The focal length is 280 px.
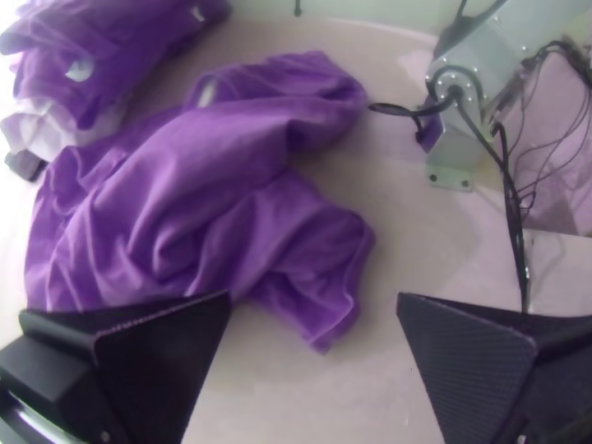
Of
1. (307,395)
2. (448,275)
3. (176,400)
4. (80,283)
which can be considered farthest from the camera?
(448,275)

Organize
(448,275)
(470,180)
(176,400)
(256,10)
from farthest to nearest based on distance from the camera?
(256,10), (470,180), (448,275), (176,400)

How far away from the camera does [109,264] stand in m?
0.16

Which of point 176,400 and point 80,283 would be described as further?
point 80,283

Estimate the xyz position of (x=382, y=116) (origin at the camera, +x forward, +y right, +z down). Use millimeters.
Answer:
(294, 96, -120)

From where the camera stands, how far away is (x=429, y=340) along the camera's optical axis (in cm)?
8.0

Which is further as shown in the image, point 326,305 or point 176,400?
point 326,305

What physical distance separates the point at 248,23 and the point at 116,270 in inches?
16.39

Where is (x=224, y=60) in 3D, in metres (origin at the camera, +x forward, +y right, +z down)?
(0.336, -0.100, -0.221)

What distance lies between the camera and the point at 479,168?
269mm

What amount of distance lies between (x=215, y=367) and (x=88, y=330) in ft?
0.61

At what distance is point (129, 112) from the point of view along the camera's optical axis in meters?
0.31

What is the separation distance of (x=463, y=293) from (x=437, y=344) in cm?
18.3

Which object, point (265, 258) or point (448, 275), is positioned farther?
point (448, 275)

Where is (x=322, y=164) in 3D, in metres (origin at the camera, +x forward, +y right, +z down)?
(0.269, 0.025, -0.056)

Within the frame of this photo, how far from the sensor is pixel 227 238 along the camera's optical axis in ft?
0.60

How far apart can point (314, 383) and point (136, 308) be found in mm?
177

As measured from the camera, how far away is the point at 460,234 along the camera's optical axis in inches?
9.48

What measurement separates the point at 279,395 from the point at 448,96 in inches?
10.65

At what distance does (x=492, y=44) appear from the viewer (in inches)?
5.31

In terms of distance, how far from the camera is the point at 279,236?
7.35 inches

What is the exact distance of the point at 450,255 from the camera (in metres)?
0.23

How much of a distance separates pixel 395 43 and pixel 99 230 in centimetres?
44.3
